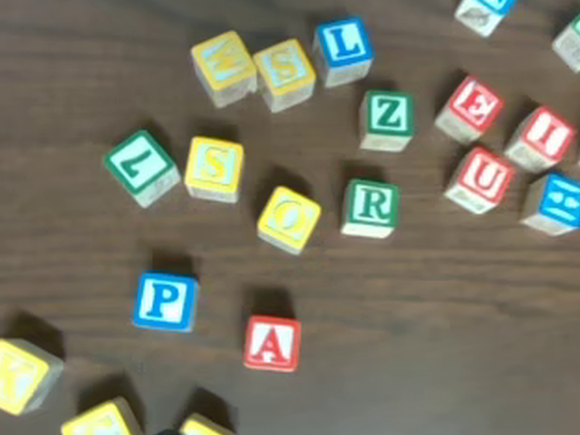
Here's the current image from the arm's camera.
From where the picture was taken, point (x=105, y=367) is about 14.8 in away.
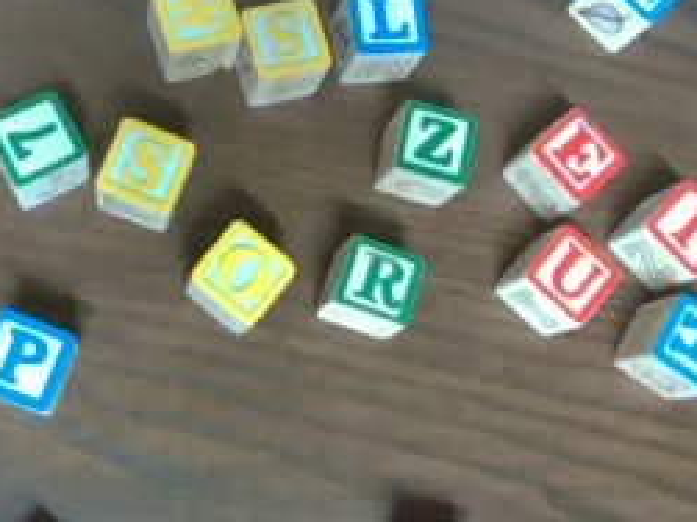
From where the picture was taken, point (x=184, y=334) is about 13.9 in away.
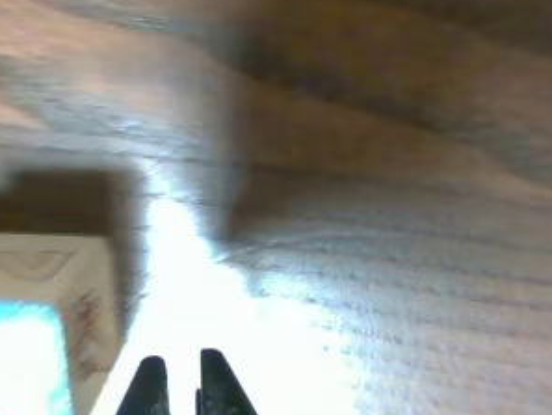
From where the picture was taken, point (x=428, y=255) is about 4.6 in away.
